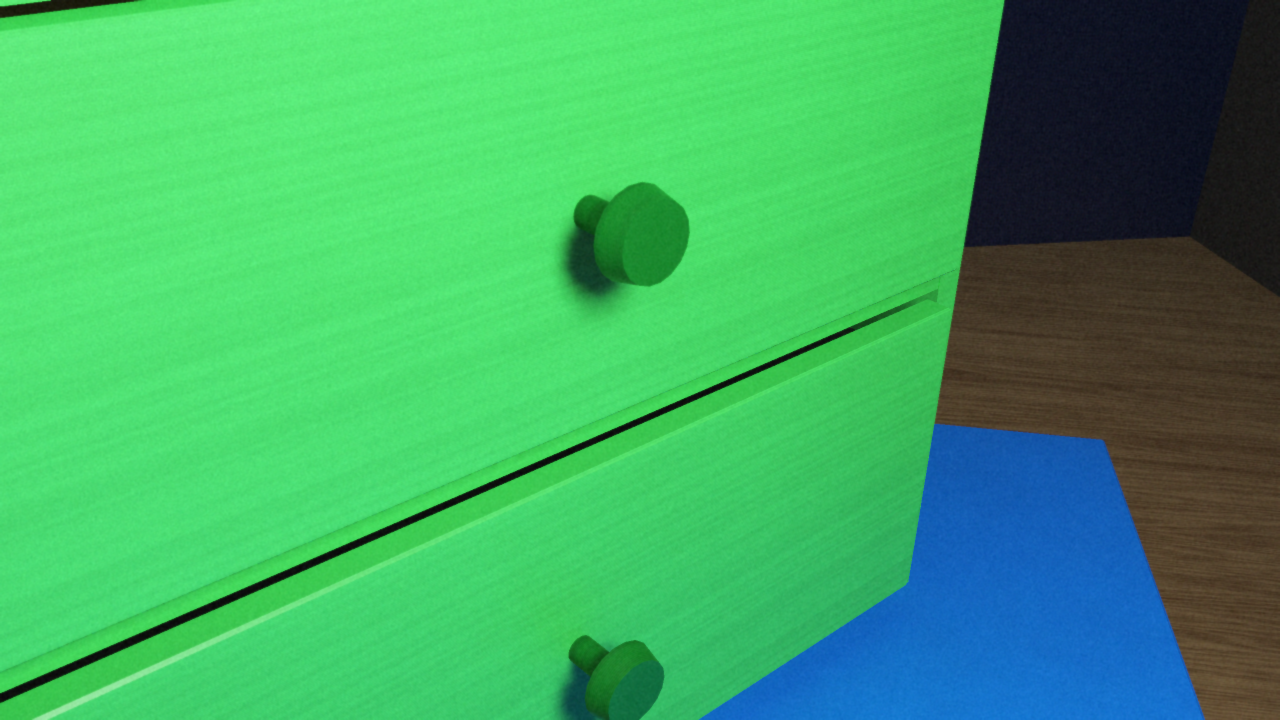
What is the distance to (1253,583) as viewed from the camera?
1983 millimetres

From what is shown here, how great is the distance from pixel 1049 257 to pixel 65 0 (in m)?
2.907

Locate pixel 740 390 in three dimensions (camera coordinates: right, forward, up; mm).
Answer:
(35, 441, -10)

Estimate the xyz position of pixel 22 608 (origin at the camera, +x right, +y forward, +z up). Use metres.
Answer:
(-0.135, 0.280, -0.054)

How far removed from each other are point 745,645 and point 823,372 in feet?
0.374

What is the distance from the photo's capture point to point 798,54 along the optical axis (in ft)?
1.271

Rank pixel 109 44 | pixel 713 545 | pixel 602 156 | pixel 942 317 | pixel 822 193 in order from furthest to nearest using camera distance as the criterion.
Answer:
pixel 942 317 > pixel 713 545 > pixel 822 193 > pixel 602 156 > pixel 109 44

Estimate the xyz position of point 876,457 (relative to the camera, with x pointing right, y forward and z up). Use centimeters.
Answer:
(9.4, 51.0, -3.9)

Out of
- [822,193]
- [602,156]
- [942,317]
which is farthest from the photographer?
[942,317]

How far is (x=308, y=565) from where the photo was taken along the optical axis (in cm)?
56.6

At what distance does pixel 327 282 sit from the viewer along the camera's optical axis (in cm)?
30.2

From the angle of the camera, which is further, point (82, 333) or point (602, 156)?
point (602, 156)

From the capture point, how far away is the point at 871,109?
423 millimetres

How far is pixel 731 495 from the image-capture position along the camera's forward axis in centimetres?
45.1

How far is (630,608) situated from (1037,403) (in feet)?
7.126

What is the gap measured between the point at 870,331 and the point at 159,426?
280 mm

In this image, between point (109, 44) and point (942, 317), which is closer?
point (109, 44)

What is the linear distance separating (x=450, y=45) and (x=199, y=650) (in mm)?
160

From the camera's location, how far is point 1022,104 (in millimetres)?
3002

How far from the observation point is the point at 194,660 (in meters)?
0.317

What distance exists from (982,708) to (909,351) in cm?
15.3

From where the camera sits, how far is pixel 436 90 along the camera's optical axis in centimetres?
30.3

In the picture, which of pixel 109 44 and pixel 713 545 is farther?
pixel 713 545
